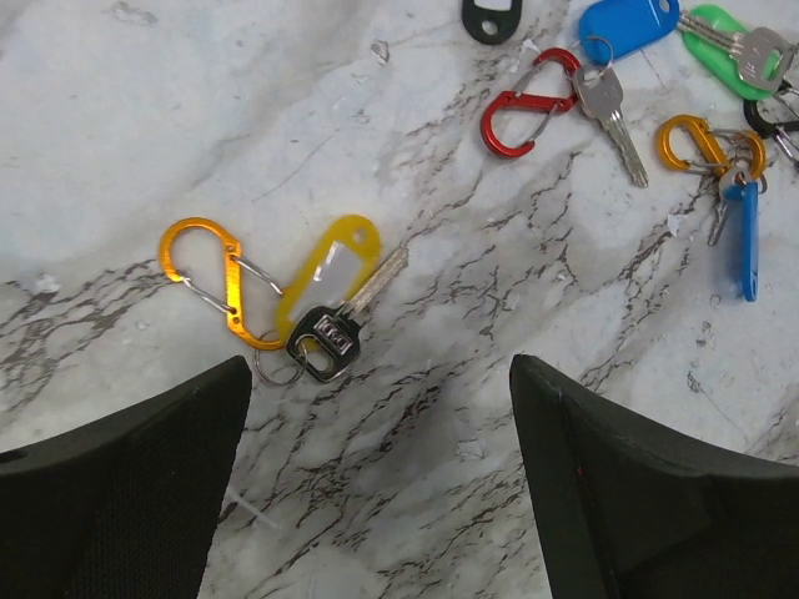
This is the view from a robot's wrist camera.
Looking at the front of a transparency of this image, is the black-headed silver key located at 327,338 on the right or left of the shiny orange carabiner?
right

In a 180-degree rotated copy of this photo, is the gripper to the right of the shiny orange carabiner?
no

